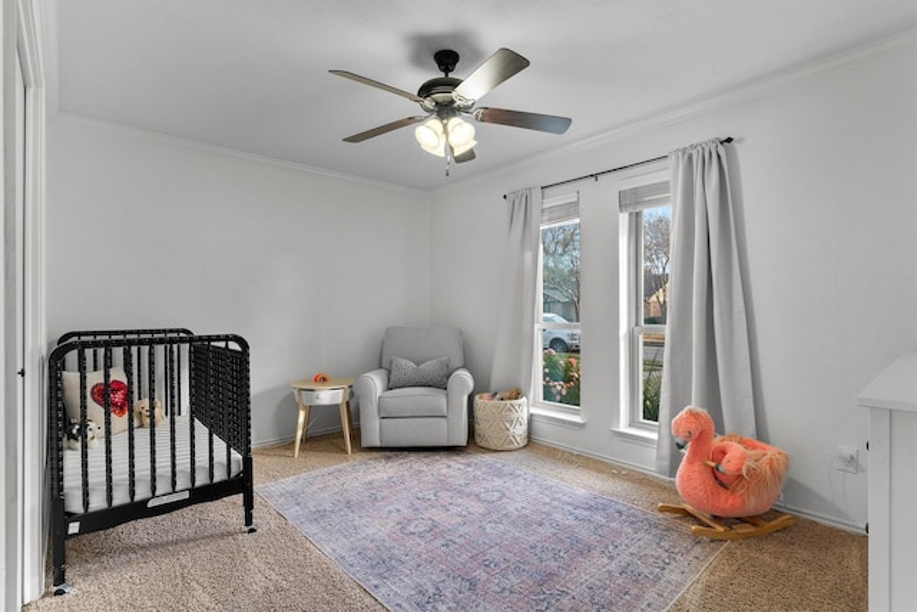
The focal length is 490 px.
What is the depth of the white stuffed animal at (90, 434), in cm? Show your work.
Edge pixels: (65, 438), (103, 438)
Physical span ≈ 19.3 cm
Span in the image = 103 − 65 = 38 px
Depth = focal length × physical span / span in the image = 490 × 19.3 / 38 = 248.9 cm
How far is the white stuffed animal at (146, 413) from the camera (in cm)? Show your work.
Edge pixels: (133, 415), (165, 415)
Physical span ≈ 18.8 cm
Span in the image = 165 − 133 = 32 px
Depth = focal length × physical span / span in the image = 490 × 18.8 / 32 = 287.9 cm
